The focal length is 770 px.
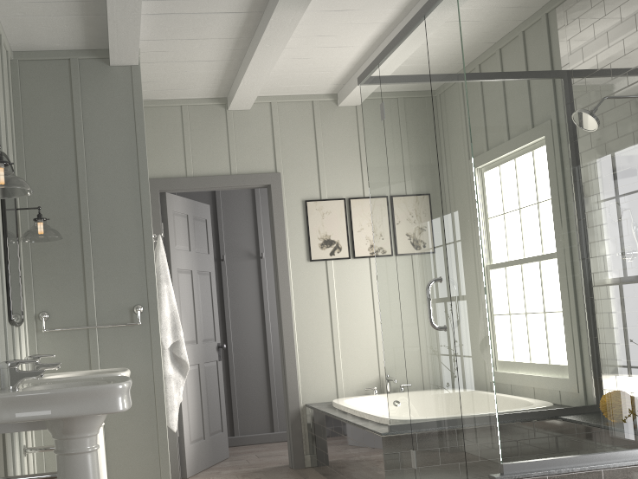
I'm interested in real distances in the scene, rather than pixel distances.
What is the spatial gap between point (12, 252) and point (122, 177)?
94cm

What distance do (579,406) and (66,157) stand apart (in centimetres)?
306

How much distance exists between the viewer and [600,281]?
10.0ft

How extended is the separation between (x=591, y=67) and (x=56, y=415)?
2451mm

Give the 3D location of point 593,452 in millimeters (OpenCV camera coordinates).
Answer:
(1026, 804, 2970)

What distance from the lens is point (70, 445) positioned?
2899 millimetres

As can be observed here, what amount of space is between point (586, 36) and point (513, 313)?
1.13 m

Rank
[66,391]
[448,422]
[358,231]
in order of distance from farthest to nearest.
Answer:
[358,231] > [448,422] > [66,391]

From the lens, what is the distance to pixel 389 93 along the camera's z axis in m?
3.79

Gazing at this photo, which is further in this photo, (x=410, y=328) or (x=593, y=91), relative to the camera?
(x=410, y=328)

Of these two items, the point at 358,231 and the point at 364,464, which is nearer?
the point at 364,464

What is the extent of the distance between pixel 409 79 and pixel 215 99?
2488 mm

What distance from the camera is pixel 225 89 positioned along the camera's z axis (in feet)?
18.2

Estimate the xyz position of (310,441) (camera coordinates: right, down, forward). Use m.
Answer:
(-0.06, 1.47, 5.55)

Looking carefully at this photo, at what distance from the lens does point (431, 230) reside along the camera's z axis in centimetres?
339

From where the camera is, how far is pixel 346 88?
5733 mm

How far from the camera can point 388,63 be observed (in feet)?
12.4

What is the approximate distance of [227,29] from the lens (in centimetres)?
447

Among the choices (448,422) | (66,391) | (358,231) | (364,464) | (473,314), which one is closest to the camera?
(66,391)

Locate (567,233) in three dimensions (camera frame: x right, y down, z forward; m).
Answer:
(0.94, -0.02, 3.05)

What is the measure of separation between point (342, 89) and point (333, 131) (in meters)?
0.31

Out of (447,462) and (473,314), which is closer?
(473,314)

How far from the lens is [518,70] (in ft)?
10.1
